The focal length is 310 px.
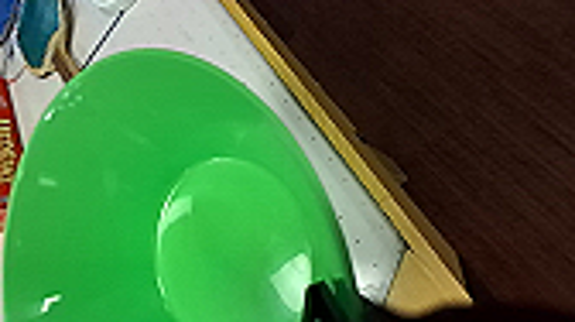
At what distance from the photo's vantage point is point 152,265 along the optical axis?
0.662ft

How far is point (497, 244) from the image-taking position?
34.29 inches

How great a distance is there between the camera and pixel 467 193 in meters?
0.904

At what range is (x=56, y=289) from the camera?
17.2 centimetres

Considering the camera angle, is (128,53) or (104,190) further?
(104,190)

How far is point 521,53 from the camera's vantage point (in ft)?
2.760

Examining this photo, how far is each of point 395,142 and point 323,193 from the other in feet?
3.091

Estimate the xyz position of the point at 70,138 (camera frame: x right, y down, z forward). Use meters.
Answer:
(-0.117, -0.012, 0.166)

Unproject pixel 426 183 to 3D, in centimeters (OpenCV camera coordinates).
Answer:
(42.9, 6.9, 95.3)

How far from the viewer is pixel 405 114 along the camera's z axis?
95.9cm

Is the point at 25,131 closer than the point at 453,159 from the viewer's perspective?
Yes

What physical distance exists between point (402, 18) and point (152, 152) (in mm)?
995

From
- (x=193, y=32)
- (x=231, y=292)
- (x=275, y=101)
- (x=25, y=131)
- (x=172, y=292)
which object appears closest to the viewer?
(x=231, y=292)

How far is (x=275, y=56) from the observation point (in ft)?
1.002

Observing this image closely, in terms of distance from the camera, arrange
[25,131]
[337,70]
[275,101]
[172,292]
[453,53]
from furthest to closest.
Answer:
[337,70], [453,53], [25,131], [275,101], [172,292]

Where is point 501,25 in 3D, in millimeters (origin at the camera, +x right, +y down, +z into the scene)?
(600, -379, 863)

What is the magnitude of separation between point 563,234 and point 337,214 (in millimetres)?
856

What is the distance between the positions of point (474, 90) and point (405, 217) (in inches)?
31.91

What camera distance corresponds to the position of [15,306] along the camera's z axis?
0.539 feet

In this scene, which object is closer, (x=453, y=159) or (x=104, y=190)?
(x=104, y=190)

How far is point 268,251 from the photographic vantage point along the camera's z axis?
0.538ft

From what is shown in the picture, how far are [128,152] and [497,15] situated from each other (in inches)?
41.42

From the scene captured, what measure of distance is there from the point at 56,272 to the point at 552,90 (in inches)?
42.41
